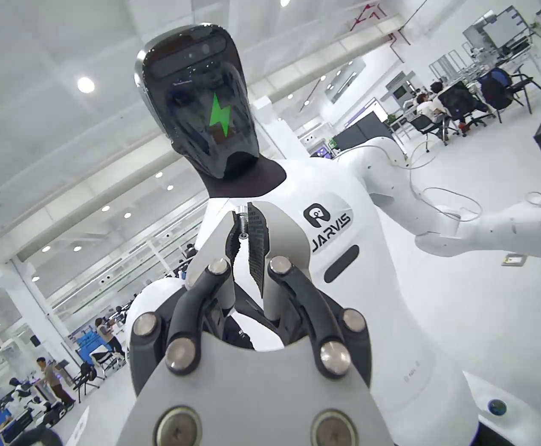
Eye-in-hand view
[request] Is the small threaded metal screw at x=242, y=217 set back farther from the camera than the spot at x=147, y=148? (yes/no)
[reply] No.
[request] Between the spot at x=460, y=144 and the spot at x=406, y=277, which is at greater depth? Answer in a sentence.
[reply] I'd go with the spot at x=460, y=144.
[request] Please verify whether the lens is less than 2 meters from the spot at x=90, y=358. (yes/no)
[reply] No.
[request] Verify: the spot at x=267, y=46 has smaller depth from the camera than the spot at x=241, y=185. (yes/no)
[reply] No.
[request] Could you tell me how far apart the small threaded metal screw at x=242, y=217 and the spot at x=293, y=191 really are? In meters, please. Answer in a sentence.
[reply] The distance is about 0.19 meters.
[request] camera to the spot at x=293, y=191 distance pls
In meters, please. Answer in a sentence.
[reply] The depth is 0.30 meters.
